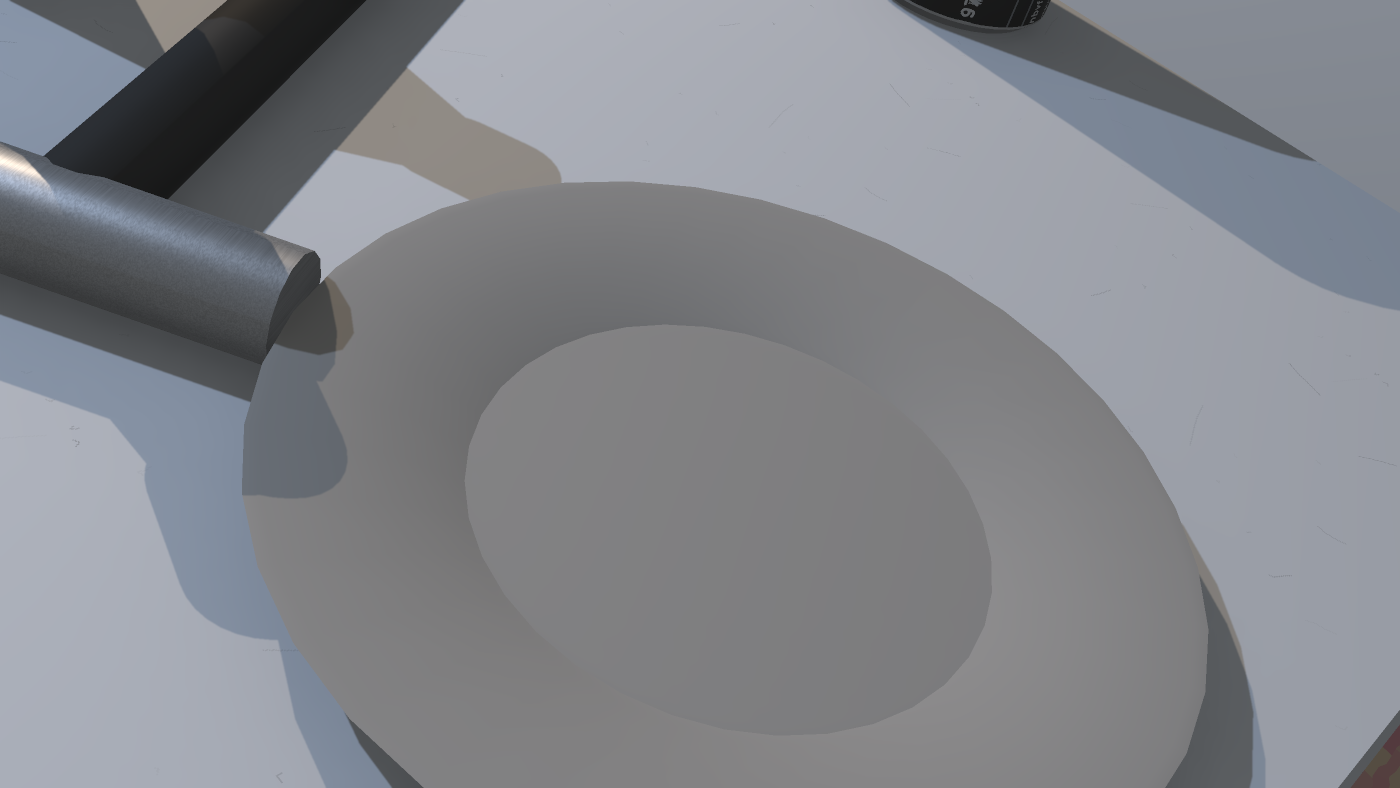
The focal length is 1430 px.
**Question:** What is the Euclidean distance between the surface at x=785, y=421 and the plate near x=711, y=511, in cm? Return JSON.
**Answer:** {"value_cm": 4}

**Question:** depth from camera for the plate near x=711, y=511
In cm, please. Return JSON.
**Answer:** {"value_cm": 31}

**Question:** From the camera's point of view, is the surface at x=725, y=412 more than 70 centimeters away? Return JSON.
**Answer:** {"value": false}

